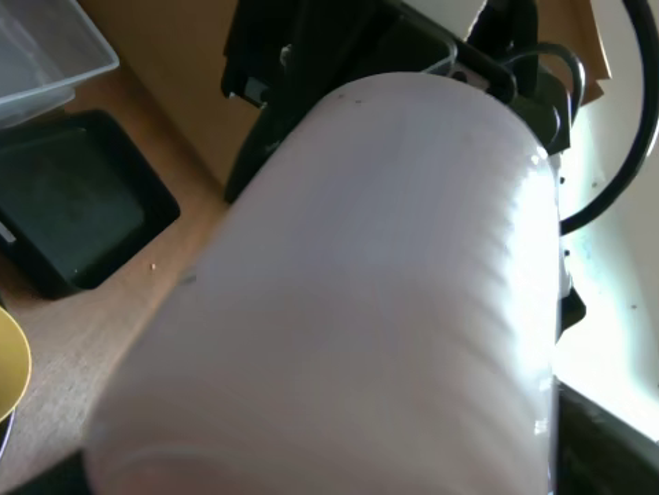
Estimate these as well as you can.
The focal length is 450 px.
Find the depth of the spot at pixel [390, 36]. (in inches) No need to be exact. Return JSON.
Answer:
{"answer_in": 5}
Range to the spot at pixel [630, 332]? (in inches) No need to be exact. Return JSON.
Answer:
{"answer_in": 94}
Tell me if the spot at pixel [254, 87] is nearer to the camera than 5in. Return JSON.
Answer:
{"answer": false}
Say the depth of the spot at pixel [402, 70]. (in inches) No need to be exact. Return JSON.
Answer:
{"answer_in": 5}
